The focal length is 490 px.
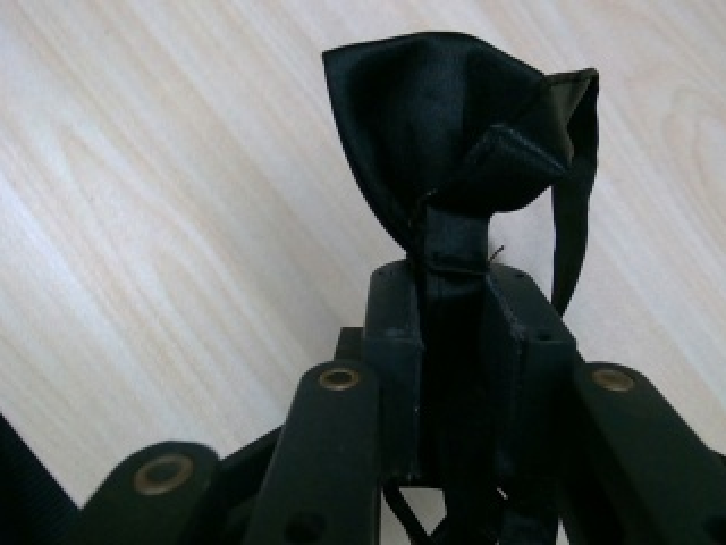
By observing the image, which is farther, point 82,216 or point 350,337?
point 82,216

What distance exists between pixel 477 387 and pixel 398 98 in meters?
0.056

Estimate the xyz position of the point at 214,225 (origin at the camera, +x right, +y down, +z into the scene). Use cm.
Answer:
(-5.0, -1.6, 17.0)

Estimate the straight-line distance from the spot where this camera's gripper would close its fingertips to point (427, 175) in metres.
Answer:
0.031

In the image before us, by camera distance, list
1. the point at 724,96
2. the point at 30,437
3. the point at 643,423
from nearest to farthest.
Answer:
the point at 643,423
the point at 30,437
the point at 724,96

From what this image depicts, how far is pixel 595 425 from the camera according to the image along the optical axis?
6.1cm

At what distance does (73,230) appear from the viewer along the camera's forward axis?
0.549 ft

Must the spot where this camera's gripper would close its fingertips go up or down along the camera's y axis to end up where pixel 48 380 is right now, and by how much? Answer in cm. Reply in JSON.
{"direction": "down", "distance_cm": 2.8}

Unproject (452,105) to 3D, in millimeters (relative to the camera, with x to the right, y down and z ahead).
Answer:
(17, -31, 90)

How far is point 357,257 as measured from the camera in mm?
173

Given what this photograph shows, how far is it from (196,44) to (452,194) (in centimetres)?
12.9

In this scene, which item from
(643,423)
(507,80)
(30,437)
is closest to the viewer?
(643,423)

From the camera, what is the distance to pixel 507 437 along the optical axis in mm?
78

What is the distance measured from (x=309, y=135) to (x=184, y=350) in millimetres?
84

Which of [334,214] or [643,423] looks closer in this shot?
[643,423]

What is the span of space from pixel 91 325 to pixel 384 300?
0.389ft

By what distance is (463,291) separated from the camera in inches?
3.74

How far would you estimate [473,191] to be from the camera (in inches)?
3.57

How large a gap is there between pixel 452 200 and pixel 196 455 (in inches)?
2.36

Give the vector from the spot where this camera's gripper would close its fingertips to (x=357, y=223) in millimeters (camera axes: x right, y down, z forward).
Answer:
(-20, -24, 63)

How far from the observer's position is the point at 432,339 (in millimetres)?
95

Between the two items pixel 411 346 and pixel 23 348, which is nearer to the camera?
pixel 411 346

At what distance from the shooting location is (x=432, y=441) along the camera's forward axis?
0.090 metres

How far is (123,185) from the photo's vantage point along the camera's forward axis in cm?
17.0

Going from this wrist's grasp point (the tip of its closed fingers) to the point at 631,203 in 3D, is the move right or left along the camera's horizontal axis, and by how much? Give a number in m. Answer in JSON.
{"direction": "right", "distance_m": 0.086}

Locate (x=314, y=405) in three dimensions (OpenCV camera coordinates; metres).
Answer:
(-0.006, 0.018, 0.067)
